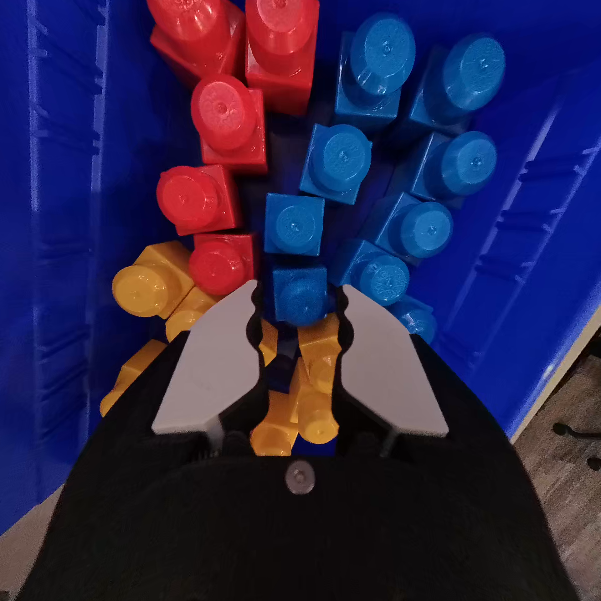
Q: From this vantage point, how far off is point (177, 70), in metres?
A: 0.125
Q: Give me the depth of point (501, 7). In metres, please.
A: 0.096
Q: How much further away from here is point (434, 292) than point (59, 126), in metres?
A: 0.068
